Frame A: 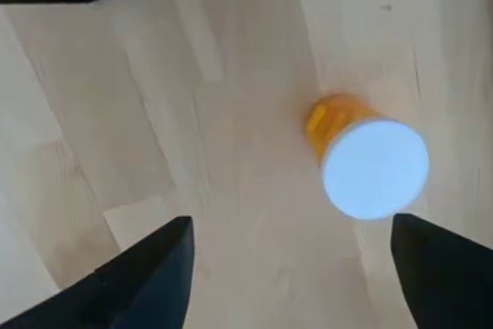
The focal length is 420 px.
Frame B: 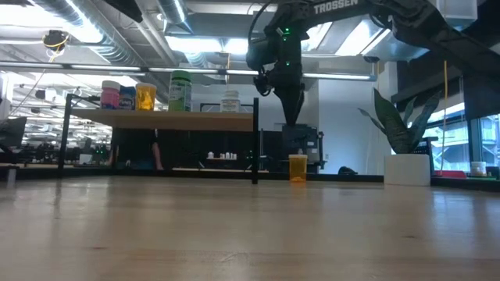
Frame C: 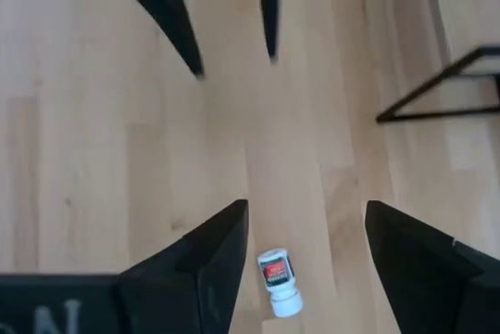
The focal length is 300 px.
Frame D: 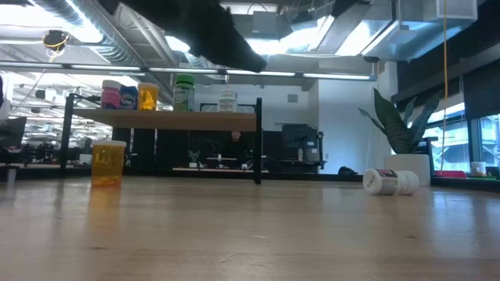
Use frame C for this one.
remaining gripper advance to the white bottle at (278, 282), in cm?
15.2 cm
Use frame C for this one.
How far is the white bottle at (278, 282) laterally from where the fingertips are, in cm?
Left: 0.6 cm
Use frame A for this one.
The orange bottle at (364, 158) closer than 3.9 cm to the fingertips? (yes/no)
No
